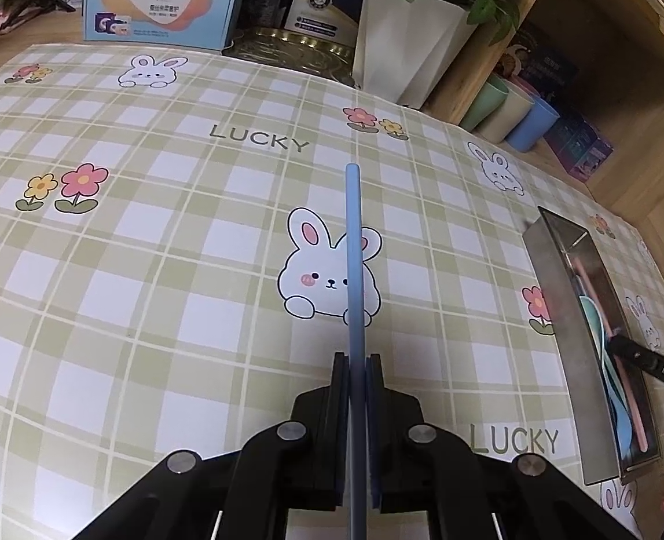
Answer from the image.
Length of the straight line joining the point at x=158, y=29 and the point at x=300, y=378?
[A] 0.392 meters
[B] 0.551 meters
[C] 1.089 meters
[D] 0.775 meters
[B]
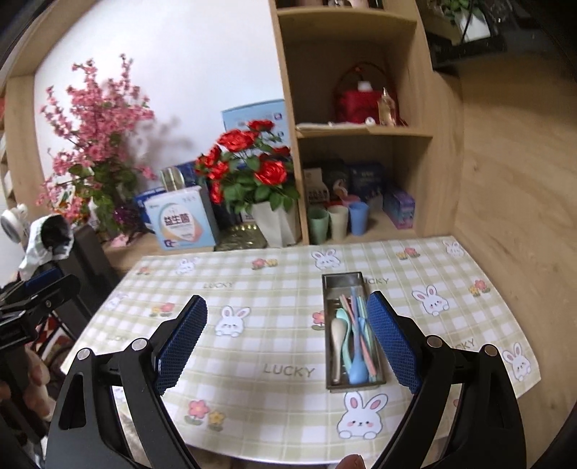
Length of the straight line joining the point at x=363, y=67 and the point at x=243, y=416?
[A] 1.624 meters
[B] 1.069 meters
[B]
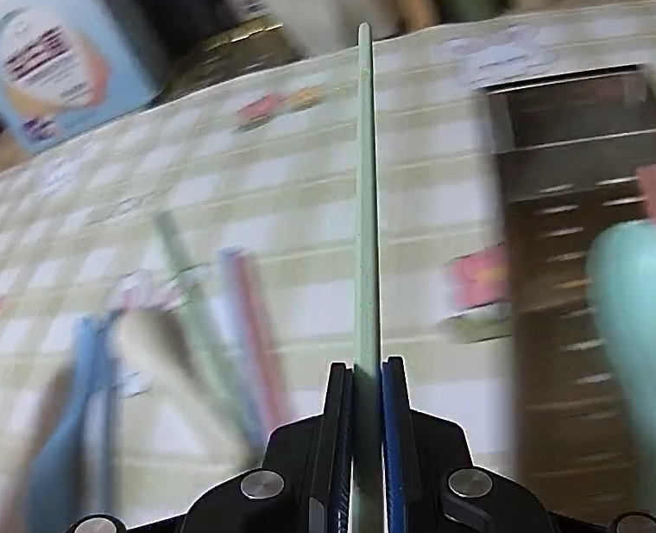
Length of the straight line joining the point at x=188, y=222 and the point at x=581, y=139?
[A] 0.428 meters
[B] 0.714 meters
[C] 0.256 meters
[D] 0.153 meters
[C]
